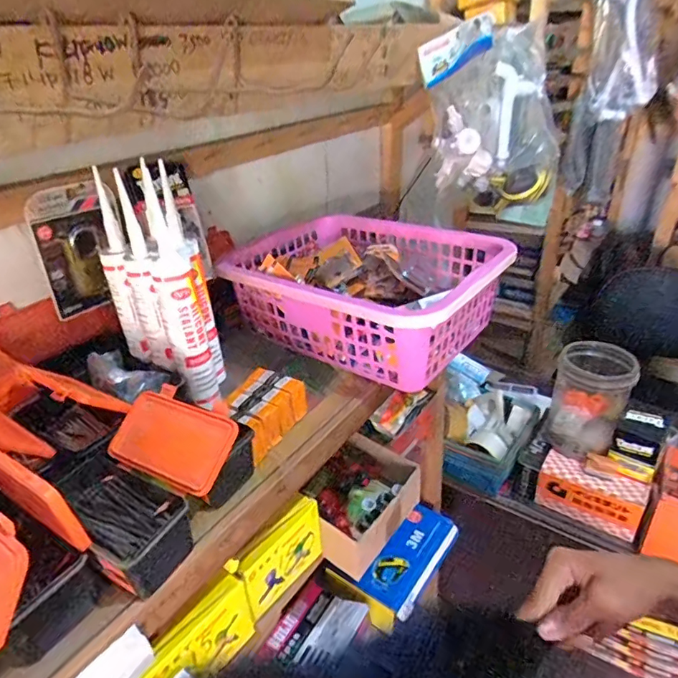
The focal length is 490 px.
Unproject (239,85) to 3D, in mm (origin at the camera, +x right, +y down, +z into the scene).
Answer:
(-102, -260, 502)

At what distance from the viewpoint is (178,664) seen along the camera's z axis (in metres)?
0.552

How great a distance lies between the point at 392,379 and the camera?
0.675 meters

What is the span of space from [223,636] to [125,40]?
0.651 meters

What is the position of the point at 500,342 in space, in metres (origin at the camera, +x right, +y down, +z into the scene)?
(0.587, 0.012, 1.781)

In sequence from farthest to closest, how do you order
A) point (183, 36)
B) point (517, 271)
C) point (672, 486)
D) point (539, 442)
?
point (517, 271)
point (539, 442)
point (672, 486)
point (183, 36)

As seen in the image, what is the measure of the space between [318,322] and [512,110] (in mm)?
579

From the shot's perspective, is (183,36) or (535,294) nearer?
(183,36)

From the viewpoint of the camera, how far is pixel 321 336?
717mm

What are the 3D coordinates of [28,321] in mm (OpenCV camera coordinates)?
(-438, -25, 691)

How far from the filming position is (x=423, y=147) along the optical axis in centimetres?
129.9

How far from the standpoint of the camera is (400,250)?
86.3 cm

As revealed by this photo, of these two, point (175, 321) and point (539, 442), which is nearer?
point (175, 321)

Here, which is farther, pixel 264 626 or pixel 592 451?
pixel 592 451

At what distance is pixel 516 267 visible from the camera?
1.609 meters

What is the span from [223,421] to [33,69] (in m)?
0.332

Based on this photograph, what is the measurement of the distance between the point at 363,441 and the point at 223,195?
0.528 m

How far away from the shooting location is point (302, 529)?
71.1cm

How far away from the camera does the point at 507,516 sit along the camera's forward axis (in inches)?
41.20

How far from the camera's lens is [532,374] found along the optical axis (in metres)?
1.874

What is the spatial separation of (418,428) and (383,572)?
28.1 cm

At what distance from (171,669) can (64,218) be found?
0.572 m

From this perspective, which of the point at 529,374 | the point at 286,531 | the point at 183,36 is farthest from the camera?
the point at 529,374
